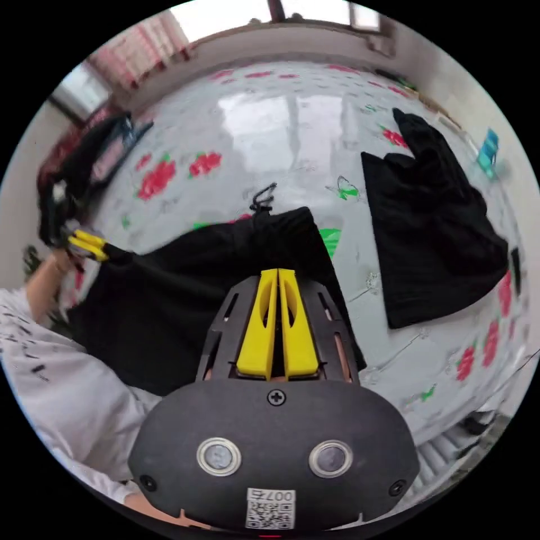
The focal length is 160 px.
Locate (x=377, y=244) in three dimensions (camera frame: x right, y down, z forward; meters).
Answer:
(0.160, -0.046, 0.206)

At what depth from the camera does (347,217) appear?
222mm

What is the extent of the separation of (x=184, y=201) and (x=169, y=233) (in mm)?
73

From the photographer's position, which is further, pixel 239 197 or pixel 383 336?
pixel 239 197

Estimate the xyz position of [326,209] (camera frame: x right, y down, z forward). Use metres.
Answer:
(0.087, -0.104, 0.229)

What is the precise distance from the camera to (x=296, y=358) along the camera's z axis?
0.06 m

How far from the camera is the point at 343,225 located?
221mm

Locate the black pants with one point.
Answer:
[185, 304]

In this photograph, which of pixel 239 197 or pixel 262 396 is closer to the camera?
pixel 262 396

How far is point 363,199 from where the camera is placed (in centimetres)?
22.2

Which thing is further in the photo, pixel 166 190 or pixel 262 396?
pixel 166 190

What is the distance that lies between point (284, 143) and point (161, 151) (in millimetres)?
412

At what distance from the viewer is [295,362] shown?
0.06 meters

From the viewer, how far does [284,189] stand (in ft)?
0.81

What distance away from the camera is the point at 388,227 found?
201 mm

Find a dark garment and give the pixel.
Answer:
[433,225]

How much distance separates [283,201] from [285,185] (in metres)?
0.03

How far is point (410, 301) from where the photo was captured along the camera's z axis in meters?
0.18

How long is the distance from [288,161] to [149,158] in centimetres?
48.7
